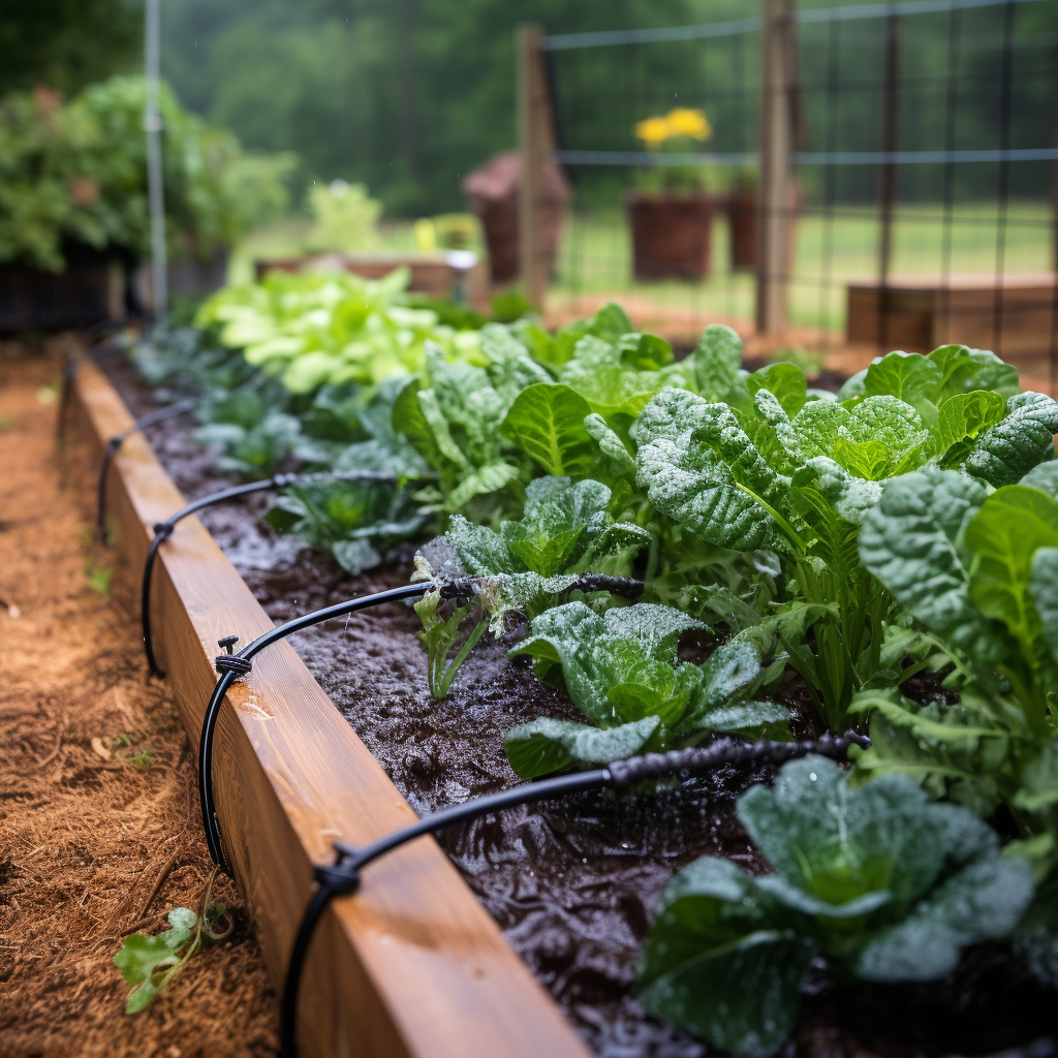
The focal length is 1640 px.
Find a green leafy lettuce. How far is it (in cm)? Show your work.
Position in the image: (638, 685)
Edge pixels: (507, 736), (780, 674)
Size in pixels = sqrt((780 - 507)^2 + (736 - 674)^2) = 280 px
Physical size: about 21.0 cm
Depth = focal length * physical size / size in pixels = 1640 * 21.0 / 280 = 123.0 cm
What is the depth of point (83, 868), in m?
1.29
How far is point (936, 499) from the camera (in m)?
1.17
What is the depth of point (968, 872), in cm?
113.4
